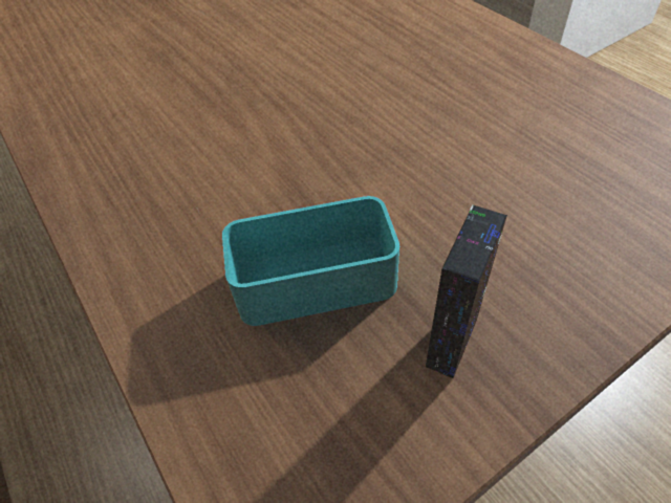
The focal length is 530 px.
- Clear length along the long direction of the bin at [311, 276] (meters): 0.131m
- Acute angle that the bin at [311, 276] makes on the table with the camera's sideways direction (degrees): 12 degrees
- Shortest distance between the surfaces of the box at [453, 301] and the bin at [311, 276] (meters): 0.048m
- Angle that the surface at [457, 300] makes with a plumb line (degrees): 0 degrees
